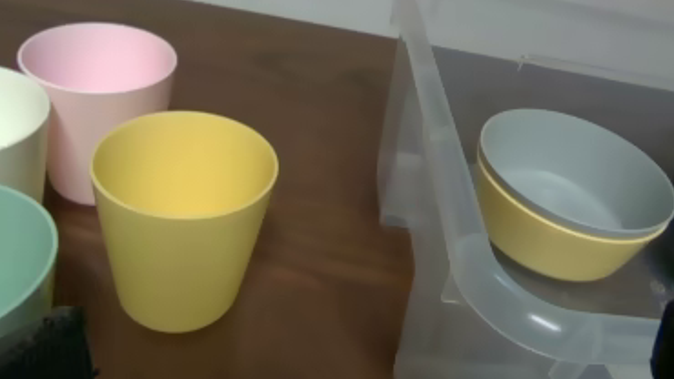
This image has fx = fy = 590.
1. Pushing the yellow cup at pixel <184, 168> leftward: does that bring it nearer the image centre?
no
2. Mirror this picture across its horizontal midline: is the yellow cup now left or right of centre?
left
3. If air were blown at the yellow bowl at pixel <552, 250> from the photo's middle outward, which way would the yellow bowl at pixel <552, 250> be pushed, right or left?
right
